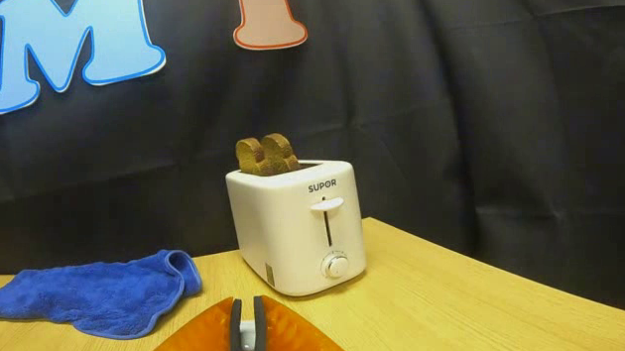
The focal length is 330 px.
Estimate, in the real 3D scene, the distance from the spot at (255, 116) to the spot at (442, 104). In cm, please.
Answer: 36.6 cm
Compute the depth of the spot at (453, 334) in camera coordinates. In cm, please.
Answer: 22.9 cm
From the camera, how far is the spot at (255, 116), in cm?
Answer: 58.6 cm
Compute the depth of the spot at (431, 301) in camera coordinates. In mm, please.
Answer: 293 mm
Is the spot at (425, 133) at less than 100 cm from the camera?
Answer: yes
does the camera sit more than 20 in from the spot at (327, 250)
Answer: no
